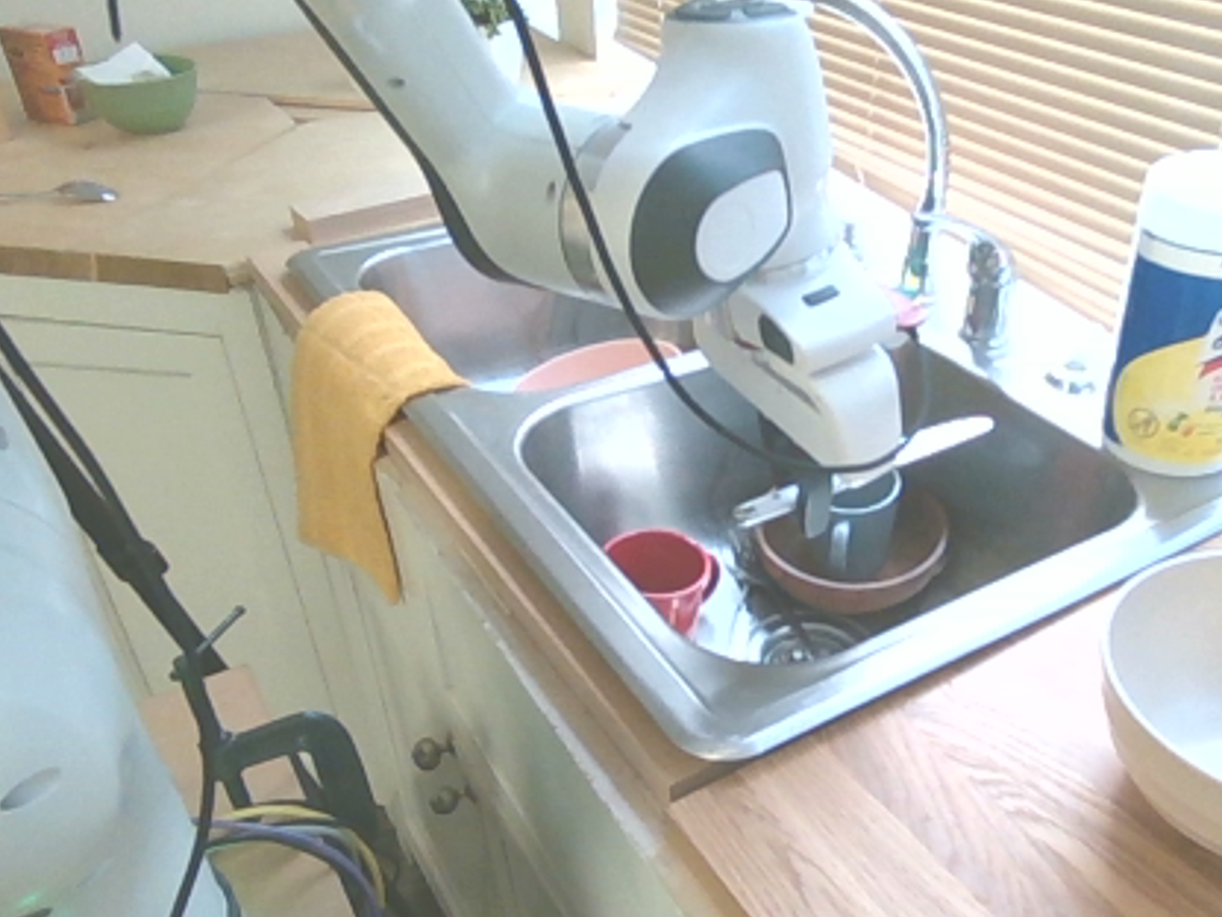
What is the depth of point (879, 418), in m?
0.65
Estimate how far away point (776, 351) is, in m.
0.64
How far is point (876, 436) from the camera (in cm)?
65.5
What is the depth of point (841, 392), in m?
0.64
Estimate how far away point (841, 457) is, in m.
0.66
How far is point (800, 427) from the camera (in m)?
0.70
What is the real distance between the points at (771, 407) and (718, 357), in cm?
7.1
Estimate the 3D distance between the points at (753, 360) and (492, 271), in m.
0.18
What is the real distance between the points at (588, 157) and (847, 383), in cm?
18.4
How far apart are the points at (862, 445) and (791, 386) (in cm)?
6.7
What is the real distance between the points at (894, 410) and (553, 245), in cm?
21.0
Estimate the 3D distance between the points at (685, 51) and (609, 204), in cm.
9.0
